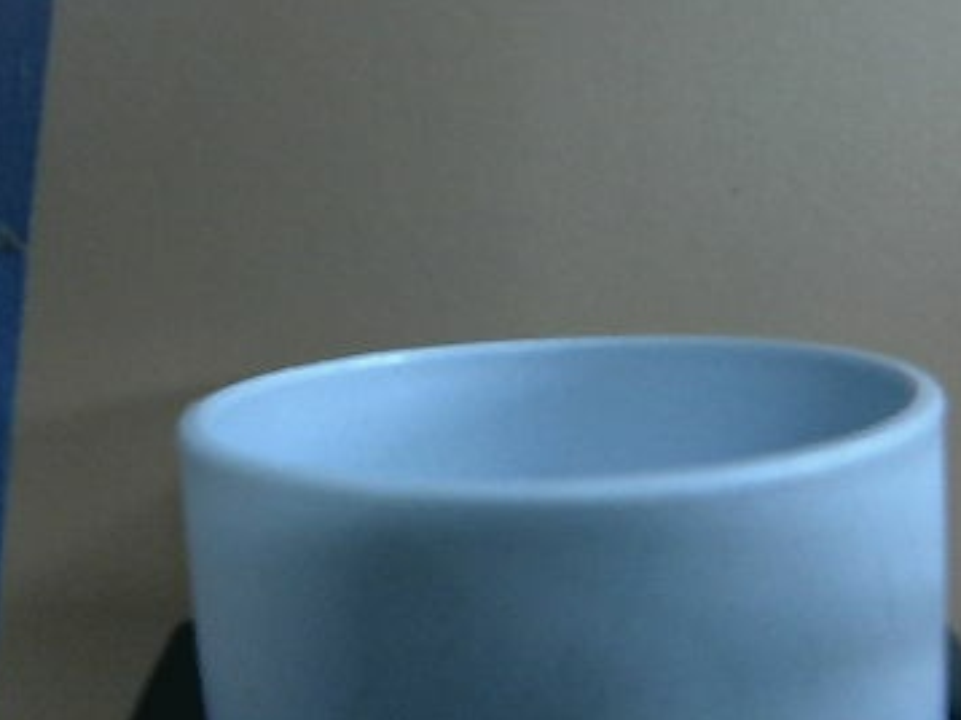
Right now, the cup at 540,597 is 0.06 m from the gripper tips.
